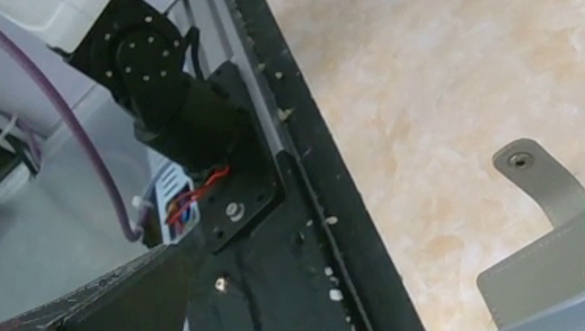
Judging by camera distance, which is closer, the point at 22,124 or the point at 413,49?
the point at 413,49

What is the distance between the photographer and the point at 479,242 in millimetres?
341

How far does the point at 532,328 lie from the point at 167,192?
1.296ft

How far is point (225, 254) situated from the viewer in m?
0.485

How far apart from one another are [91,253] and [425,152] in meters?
0.356

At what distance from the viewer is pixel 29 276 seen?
2.287ft

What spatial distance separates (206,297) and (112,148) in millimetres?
289

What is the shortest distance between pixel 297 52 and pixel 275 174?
0.126m

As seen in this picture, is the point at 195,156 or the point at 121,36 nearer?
the point at 121,36

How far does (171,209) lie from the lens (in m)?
0.570

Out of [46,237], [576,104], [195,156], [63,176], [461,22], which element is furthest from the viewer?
[63,176]

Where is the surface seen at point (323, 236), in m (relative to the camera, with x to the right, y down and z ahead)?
(0.021, 0.045, 0.437)

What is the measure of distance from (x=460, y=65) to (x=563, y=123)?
0.315 ft

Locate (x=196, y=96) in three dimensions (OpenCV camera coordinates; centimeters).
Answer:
(-6.7, -5.0, 51.0)

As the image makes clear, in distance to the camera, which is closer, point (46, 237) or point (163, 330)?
point (163, 330)

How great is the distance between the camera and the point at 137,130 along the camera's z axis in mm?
516

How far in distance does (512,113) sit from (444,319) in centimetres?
12.1

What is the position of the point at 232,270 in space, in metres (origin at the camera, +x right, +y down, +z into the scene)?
(-0.038, 0.071, 0.469)

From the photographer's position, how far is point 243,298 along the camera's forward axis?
0.447m

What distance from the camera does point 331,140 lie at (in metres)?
0.490

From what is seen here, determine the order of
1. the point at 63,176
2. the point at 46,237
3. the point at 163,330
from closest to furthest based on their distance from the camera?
the point at 163,330 < the point at 46,237 < the point at 63,176

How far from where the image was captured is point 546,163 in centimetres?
27.6

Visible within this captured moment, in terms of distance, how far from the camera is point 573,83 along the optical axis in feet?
1.135
